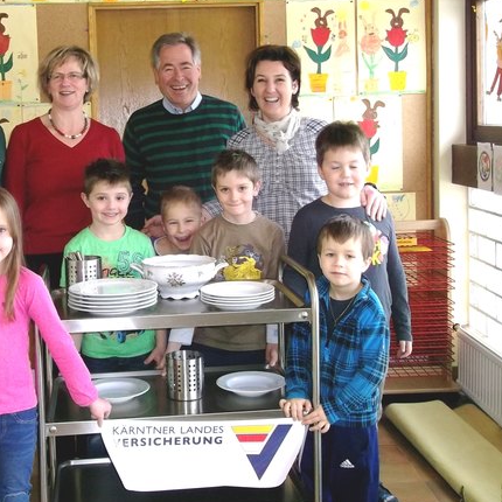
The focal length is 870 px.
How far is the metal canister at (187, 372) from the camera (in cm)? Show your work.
Edge pixels: (184, 349), (184, 401)
True size ≈ 16.0 cm
Apparent size = 401 - 349 = 52 px
Depth = focal length × true size / apparent size = 870 × 16.0 / 52 = 267.7 cm
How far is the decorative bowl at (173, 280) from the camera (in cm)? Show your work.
Edge pixels: (131, 266), (225, 266)
True size ≈ 27.7 cm
Apparent size = 225 - 131 = 94 px
Depth = focal length × true size / apparent size = 870 × 27.7 / 94 = 256.4 cm
